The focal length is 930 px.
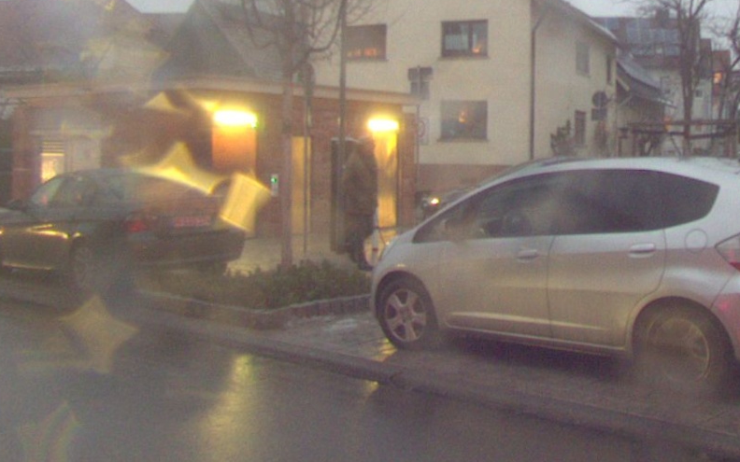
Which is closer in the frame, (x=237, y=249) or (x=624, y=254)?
(x=624, y=254)

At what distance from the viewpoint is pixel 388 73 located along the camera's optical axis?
32.2 m

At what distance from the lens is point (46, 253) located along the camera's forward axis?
1223 cm

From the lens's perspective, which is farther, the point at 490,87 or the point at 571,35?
the point at 571,35

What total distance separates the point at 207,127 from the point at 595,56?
939 inches

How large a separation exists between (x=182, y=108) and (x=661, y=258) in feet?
43.2

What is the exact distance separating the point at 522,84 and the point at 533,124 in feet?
4.60

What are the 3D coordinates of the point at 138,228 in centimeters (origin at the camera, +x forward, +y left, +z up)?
(1093, 252, 6)

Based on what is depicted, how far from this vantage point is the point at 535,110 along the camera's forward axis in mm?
30268

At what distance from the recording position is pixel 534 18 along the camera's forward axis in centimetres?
2993

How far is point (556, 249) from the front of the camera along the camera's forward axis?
6418 mm

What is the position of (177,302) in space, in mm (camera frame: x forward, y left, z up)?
(10025, 1905, -692)

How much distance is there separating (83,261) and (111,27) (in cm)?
4255

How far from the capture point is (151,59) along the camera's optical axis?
47.7 meters

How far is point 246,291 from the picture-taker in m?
9.54

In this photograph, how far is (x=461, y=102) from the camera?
30.9 metres

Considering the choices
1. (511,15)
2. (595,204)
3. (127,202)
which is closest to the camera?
(595,204)

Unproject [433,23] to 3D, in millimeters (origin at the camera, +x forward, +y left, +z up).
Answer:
(31249, -2137, 6832)

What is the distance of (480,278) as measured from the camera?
6.92 m

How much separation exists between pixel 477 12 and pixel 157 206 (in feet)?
69.9

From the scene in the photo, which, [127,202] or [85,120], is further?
[85,120]

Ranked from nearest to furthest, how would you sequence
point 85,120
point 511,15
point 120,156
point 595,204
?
point 595,204 → point 120,156 → point 85,120 → point 511,15

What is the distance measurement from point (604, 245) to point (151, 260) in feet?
20.6
